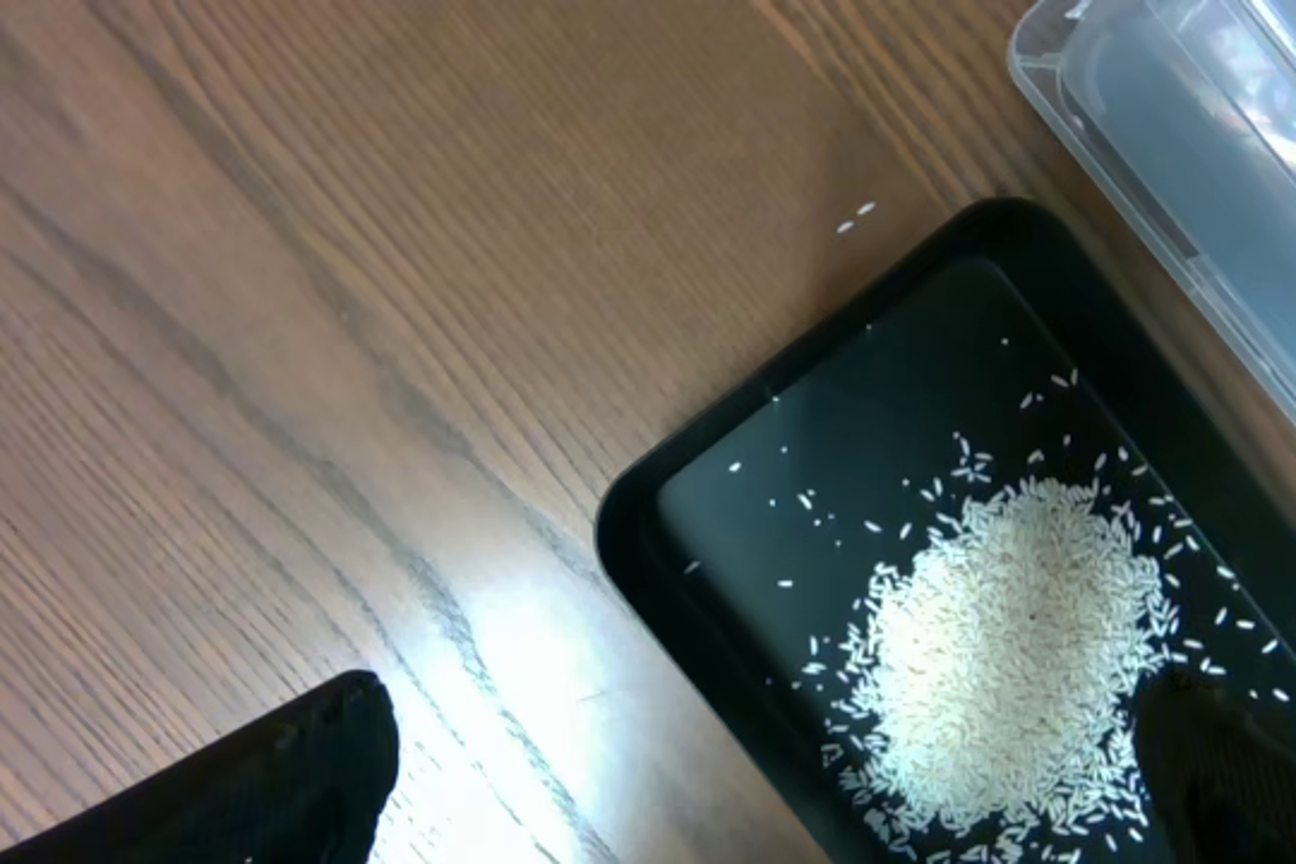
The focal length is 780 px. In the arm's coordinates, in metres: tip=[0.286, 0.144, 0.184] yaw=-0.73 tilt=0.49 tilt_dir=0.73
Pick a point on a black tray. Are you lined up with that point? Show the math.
Black tray: at (997, 313)
Going straight down, the gripper lands at: (724, 543)
Offset right in the picture ~ 0.101 m
Offset up in the picture ~ 0.086 m
Picture right, in the arm's axes = (cos(yaw), sin(yaw)) = (cos(-0.73), sin(-0.73)) = (0.745, -0.667)
Picture up, in the arm's axes = (-sin(yaw), cos(yaw)) = (0.667, 0.745)
Move = offset right * picture right + offset up * picture up = 0.101 * (0.745, -0.667) + 0.086 * (0.667, 0.745) = (0.133, -0.003) m
Target = tip + move = (0.286, 0.144) + (0.133, -0.003) = (0.419, 0.141) m
Length of the move = sqrt(0.133**2 + (-0.003)**2) = 0.133 m
Lined up (within 0.02 m)? 0.133 >= 0.02, so no
